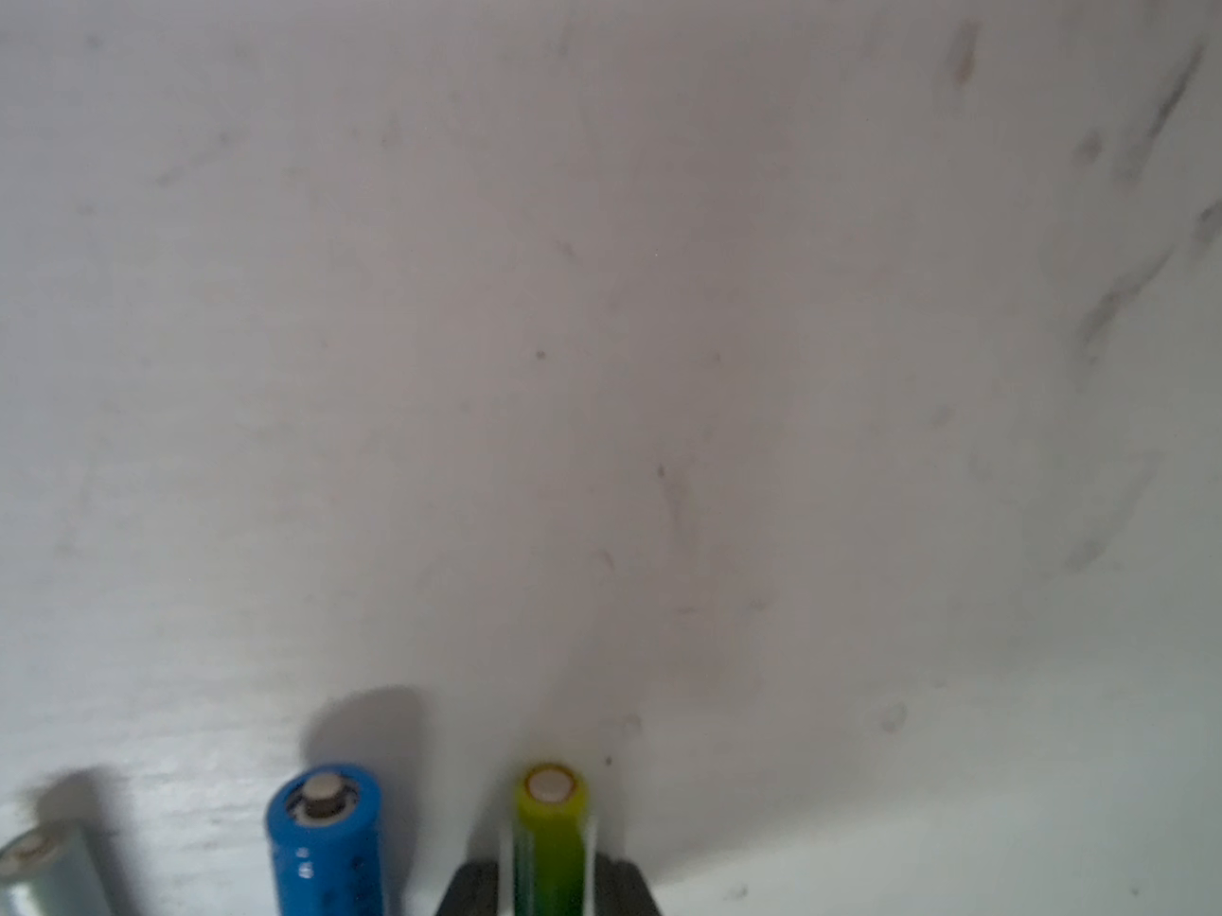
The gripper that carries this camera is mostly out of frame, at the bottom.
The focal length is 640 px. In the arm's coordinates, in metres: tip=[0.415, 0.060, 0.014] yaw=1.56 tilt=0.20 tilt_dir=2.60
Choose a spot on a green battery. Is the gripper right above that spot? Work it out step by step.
Green battery: at (553, 791)
Going straight down, the gripper lands at: (540, 896)
Error right in the picture ~ 0.001 m
Error up in the picture ~ 0.021 m
Picture right, in the arm's axes = (cos(yaw), sin(yaw)) = (cos(1.56), sin(1.56)) = (0.011, 1.000)
Picture up, in the arm's axes = (-sin(yaw), cos(yaw)) = (-1.000, 0.011)
Move = error right * picture right + error up * picture up = 0.001 * (0.011, 1.000) + 0.021 * (-1.000, 0.011) = (-0.021, 0.001) m
Target = tip + move = (0.415, 0.060) + (-0.021, 0.001) = (0.394, 0.061) m
Distance to move = sqrt((-0.021)**2 + 0.001**2) = 0.021 m
Lined up (within 0.02 m)? 0.021 >= 0.02, so no
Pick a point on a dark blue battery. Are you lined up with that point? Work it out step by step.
Dark blue battery: at (326, 807)
Going straight down, the gripper lands at: (540, 896)
Error right in the picture ~ -0.028 m
Error up in the picture ~ 0.023 m
Picture right, in the arm's axes = (cos(yaw), sin(yaw)) = (cos(1.56), sin(1.56)) = (0.011, 1.000)
Picture up, in the arm's axes = (-sin(yaw), cos(yaw)) = (-1.000, 0.011)
Move = error right * picture right + error up * picture up = -0.028 * (0.011, 1.000) + 0.023 * (-1.000, 0.011) = (-0.023, -0.028) m
Target = tip + move = (0.415, 0.060) + (-0.023, -0.028) = (0.392, 0.032) m
Distance to move = sqrt((-0.023)**2 + (-0.028)**2) = 0.036 m
Lined up (within 0.02 m)? 0.036 >= 0.02, so no
